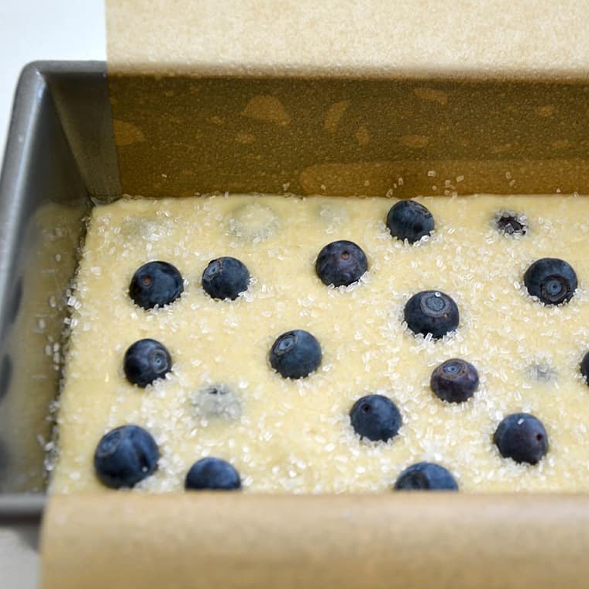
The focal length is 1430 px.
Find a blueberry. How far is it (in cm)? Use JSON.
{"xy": [126, 457], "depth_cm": 29.2}
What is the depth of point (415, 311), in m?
0.318
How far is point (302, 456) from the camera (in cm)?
29.8
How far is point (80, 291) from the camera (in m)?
0.326
